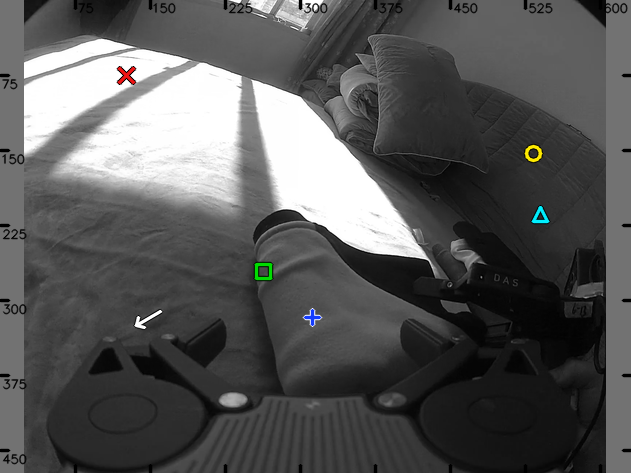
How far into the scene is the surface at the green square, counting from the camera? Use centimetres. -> It's roughly 20.9 centimetres from the lens.
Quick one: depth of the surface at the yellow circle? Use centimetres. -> 73.9 centimetres or so.
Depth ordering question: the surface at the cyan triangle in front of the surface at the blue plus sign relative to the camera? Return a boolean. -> false
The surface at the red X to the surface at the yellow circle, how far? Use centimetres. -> Looks like 138.9 centimetres.
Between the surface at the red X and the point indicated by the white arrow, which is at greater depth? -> The more distant is the surface at the red X.
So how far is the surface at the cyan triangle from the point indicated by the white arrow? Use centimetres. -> roughly 102.7 centimetres
